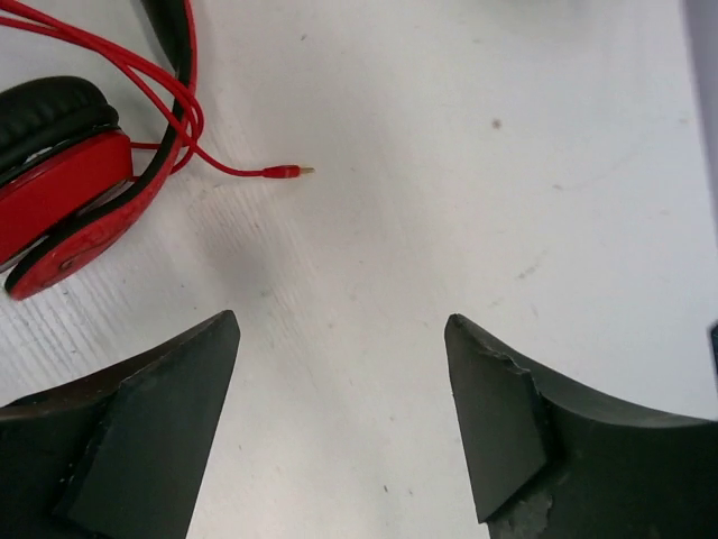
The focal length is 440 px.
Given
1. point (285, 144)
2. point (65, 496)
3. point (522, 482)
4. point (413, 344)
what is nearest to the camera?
point (65, 496)

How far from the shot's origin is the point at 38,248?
0.159 metres

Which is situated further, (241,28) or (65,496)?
(241,28)

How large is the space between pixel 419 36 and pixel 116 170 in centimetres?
20.4

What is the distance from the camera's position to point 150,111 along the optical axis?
0.224m

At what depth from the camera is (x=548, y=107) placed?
1.063ft

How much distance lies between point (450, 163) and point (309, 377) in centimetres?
17.0

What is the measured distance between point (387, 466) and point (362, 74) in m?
0.259

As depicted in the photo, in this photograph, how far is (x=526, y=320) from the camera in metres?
0.341

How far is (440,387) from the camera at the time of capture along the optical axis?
1.038ft

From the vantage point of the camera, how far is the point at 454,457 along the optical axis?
0.329 metres

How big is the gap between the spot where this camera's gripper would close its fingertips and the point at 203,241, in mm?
127

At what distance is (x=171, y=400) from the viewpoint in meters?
0.097

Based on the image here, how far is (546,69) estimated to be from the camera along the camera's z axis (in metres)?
0.319

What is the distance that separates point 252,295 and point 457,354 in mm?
151

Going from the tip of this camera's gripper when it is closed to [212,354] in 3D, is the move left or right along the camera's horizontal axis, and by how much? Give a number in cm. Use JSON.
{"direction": "left", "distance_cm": 3.6}

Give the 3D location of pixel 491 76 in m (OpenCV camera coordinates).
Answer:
(0.092, -0.138, 0.302)

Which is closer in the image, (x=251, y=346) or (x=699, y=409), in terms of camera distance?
(x=251, y=346)

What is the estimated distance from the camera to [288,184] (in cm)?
25.6

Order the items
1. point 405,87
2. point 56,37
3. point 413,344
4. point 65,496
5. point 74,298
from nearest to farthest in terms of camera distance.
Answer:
point 65,496 → point 56,37 → point 74,298 → point 405,87 → point 413,344

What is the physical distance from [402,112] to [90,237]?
193 mm

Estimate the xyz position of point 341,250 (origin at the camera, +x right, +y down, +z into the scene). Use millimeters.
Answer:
(-11, -16, 274)

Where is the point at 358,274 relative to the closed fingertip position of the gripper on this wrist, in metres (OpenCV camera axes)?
(0.006, -0.018, 0.131)

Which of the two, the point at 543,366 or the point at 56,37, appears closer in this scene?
the point at 543,366

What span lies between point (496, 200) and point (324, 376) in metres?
0.173

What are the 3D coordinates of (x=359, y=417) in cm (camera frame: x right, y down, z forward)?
(0.0, 9.4, 29.3)

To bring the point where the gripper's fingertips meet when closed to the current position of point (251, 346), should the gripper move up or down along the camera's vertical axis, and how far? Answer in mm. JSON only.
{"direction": "down", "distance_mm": 25}
